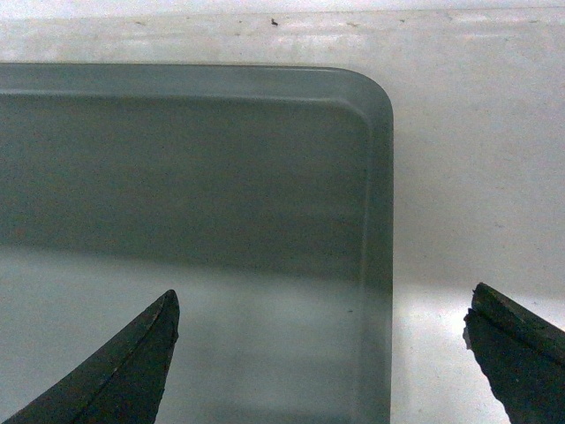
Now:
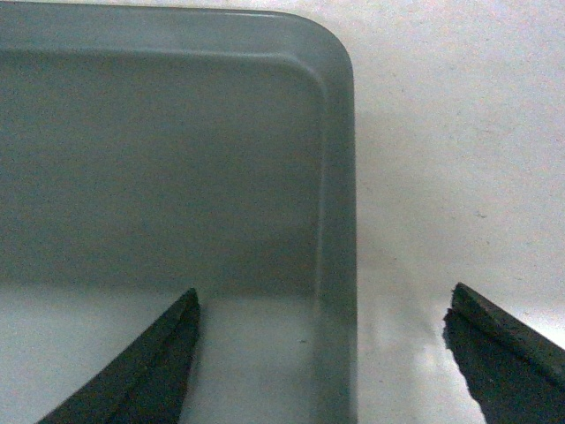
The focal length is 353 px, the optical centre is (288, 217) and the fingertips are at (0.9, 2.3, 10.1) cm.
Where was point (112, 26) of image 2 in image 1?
[201, 79]
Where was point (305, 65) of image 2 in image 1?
[354, 107]
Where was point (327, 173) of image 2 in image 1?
[370, 194]
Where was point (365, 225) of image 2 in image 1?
[400, 230]
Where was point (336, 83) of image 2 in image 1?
[379, 121]
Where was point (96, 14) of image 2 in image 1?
[190, 71]
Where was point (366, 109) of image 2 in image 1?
[403, 141]
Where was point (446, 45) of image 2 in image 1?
[471, 91]
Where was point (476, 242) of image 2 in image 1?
[494, 246]
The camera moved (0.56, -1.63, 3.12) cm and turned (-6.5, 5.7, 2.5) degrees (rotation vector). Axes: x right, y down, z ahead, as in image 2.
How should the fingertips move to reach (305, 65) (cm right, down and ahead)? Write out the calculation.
Same point in image 1: (354, 107)
Lens distortion: small
With the camera's turn undone = (354, 107) rotated by (6.5, -5.7, -2.5) degrees = (314, 61)
Disparity in x = 314 - 305 = 9 px, too small to triangulate
Depth by eye ~ 14.3 cm
Right of the camera = (x - centre x) * depth / focal length = (305 - 288) * 14.3 / 353 = 0.7 cm
Down from the camera = (y - centre y) * depth / focal length = (65 - 217) * 14.3 / 353 = -6.2 cm
From the fingertips = (right, down, depth) - fingertips = (0.7, -6.2, 14.3) - (0.9, 2.3, 10.1) = (-0.2, -8.5, 4.2) cm
Between the fingers? no
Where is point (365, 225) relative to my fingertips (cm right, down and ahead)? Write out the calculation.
Same point in image 1: (400, 230)
Lens distortion: small
With the camera's turn undone = (400, 230) rotated by (6.5, -5.7, -2.5) degrees = (362, 186)
Disparity in y = 186 - 225 = -39 px
Pixels from centre = 186 - 217 = -31 px
Depth = (focal length * move down - pixels from centre * move ahead) / disparity = (353 * (-1.63) - (-31) * 3.12) / (-39) = (-575.39 - (-96.72)) / (-39) = -478.67 / (-39) = 12.3 cm
Right of the camera = (x - centre x) * depth / focal length = (365 - 288) * 12.3 / 353 = 2.7 cm
Down from the camera = (y - centre y) * depth / focal length = (225 - 217) * 12.3 / 353 = 0.3 cm
From the fingertips = (right, down, depth) - fingertips = (2.7, 0.3, 12.3) - (0.9, 2.3, 10.1) = (1.8, -2.0, 2.2) cm
Between the fingers? no
